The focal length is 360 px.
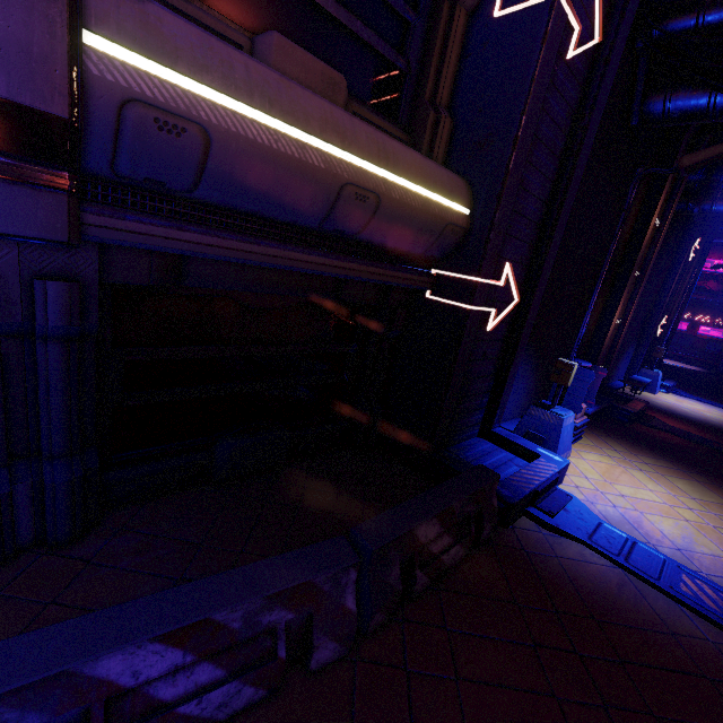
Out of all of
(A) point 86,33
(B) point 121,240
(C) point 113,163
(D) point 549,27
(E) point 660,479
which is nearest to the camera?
(A) point 86,33

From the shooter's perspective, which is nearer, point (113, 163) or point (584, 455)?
point (113, 163)

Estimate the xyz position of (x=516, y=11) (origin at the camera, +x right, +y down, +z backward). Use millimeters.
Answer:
(2024, -4556, -4711)

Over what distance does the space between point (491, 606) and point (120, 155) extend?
5.34 m

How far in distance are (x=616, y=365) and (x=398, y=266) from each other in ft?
50.7

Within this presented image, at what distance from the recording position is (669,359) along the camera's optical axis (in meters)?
32.7

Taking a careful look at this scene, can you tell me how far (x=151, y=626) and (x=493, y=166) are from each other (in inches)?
238

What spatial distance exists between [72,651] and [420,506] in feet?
9.61

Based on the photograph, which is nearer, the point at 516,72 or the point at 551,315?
the point at 516,72

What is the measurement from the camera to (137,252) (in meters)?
3.46

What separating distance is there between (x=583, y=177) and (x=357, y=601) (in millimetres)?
8634

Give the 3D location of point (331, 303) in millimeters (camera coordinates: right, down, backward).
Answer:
(-459, -892, -5543)

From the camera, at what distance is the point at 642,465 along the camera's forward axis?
27.5ft

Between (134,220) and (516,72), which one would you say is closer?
(134,220)

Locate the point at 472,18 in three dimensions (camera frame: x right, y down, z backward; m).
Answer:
(1.58, -4.88, -5.14)

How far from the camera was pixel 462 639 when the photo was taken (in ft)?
11.4

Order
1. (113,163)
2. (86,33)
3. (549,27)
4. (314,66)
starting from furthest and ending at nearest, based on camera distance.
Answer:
1. (549,27)
2. (314,66)
3. (113,163)
4. (86,33)

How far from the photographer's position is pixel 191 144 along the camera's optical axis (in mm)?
2721

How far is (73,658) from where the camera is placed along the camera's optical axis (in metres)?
2.01

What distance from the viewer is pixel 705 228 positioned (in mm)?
17781

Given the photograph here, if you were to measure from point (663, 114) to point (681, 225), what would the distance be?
1105cm

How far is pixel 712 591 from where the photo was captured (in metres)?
4.70

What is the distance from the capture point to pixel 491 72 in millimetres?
4984
